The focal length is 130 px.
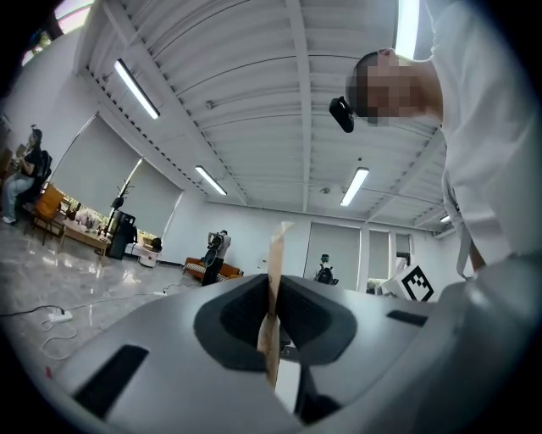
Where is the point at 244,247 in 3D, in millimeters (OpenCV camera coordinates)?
(-814, 1023, 3858)

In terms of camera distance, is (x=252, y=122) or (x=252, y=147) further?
(x=252, y=147)

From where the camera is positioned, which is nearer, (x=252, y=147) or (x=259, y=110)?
(x=259, y=110)

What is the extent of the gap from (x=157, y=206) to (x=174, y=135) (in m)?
2.247

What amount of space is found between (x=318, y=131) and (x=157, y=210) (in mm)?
4529

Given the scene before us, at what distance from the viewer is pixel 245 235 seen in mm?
4027

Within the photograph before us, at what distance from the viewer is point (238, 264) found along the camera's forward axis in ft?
12.053

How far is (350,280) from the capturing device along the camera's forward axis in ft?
9.932

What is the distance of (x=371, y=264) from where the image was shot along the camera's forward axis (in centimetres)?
300.4

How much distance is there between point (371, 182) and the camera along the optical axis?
2.142m

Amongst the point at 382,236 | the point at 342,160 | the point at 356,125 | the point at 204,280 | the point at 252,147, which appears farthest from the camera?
the point at 382,236

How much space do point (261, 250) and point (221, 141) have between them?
299.3 cm

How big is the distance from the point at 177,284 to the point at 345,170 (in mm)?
4166

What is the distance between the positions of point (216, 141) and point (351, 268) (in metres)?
4.578

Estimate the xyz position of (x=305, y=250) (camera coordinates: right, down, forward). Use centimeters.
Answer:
(99.4, 101.8, 352.7)

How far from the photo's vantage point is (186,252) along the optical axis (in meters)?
4.103

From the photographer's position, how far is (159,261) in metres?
3.176

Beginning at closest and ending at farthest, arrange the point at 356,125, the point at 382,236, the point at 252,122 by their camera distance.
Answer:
the point at 356,125 < the point at 252,122 < the point at 382,236

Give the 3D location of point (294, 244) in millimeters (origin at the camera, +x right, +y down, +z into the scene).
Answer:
(692, 865, 3650)

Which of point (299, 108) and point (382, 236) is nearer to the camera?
point (299, 108)

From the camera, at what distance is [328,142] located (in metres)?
1.709

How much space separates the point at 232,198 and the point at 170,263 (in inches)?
122.98

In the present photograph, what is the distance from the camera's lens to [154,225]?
3.092 metres
